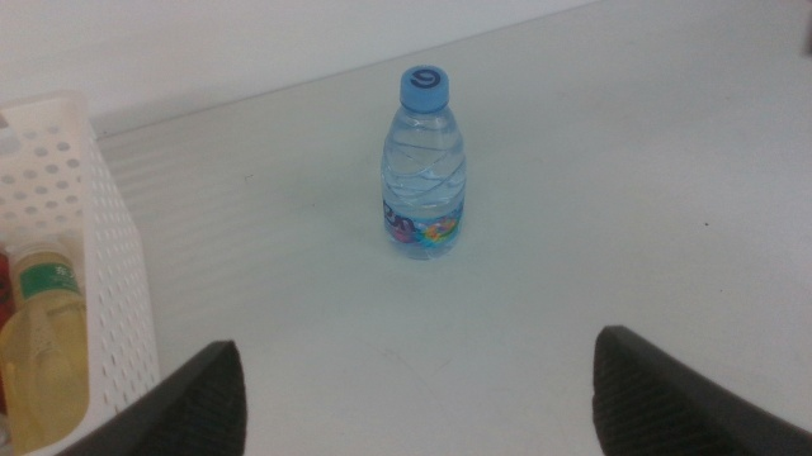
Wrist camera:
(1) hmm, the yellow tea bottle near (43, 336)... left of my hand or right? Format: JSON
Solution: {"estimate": "left"}
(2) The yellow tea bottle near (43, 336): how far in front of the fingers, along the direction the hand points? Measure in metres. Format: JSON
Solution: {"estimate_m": 0.210}
